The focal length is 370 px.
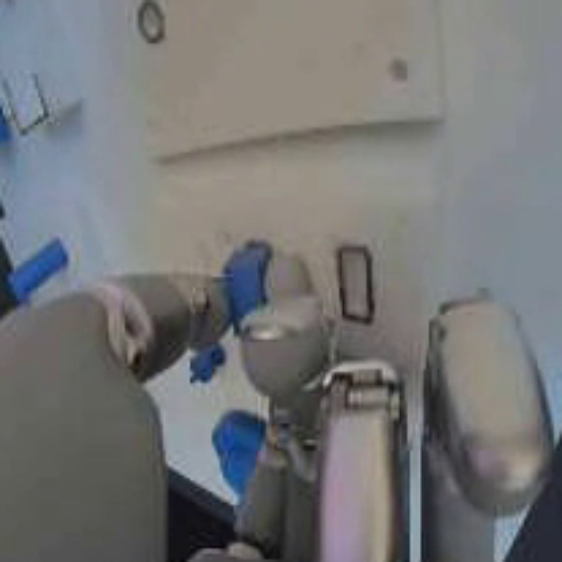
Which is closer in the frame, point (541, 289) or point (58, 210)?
point (541, 289)

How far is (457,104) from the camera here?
9.3cm

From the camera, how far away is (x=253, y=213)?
138 millimetres

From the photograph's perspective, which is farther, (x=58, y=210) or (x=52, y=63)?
(x=58, y=210)

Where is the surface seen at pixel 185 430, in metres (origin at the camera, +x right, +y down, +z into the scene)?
(-0.070, 0.089, 0.260)

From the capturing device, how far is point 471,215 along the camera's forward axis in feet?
0.34

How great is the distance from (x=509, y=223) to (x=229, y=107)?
0.296 ft

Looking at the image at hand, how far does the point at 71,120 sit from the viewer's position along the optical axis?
167mm

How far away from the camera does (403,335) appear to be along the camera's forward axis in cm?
12.5

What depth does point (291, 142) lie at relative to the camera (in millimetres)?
122

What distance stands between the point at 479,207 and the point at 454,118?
21 mm

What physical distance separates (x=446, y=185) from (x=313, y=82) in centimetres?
4.4

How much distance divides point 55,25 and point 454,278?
187 millimetres

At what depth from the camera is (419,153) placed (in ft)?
0.34

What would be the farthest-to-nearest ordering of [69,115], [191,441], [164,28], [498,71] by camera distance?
[191,441] → [69,115] → [164,28] → [498,71]

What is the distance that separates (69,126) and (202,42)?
10.3 centimetres

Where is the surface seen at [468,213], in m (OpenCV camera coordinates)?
(0.055, -0.017, 0.103)

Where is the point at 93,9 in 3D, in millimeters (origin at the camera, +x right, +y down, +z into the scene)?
(-75, -96, 131)

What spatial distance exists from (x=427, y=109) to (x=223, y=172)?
0.248 ft

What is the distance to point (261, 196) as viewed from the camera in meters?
0.13

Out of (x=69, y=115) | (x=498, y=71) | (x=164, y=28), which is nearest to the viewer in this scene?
(x=498, y=71)

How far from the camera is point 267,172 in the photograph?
0.13m
